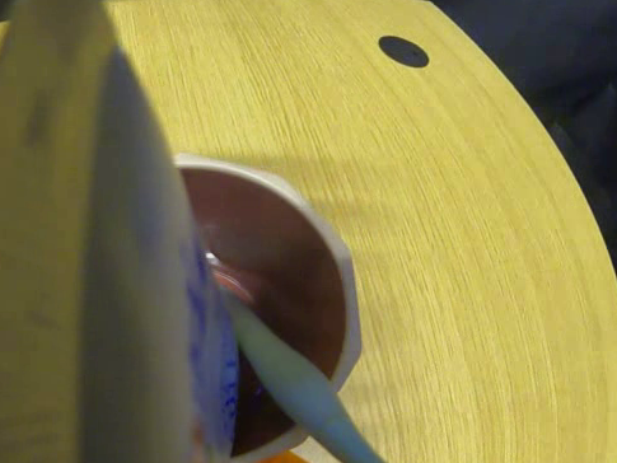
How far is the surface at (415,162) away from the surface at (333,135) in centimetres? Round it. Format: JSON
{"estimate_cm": 7}
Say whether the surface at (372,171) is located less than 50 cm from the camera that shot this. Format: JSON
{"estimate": true}
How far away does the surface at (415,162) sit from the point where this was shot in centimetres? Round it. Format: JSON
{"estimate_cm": 33}
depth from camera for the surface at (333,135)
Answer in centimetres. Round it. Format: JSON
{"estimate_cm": 32}
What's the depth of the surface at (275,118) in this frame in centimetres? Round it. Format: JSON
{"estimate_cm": 31}
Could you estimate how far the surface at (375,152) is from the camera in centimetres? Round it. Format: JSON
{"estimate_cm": 32}
